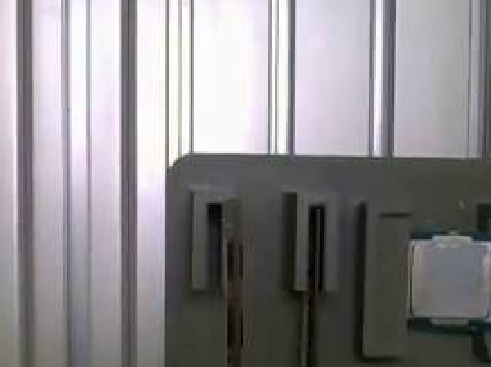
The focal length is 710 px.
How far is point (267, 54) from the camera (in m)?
0.273
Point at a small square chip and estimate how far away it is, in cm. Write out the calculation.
Pixel: (455, 268)
Endpoints: (454, 329), (457, 232)
Span in the image = √((457 − 454)² + (329 − 232)²) = 97 px
Physical span ≈ 3.7 cm
Depth = focal length × physical span / span in the image = 710 × 3.7 / 97 = 27.1 cm
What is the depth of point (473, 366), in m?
0.275
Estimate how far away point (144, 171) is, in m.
0.274
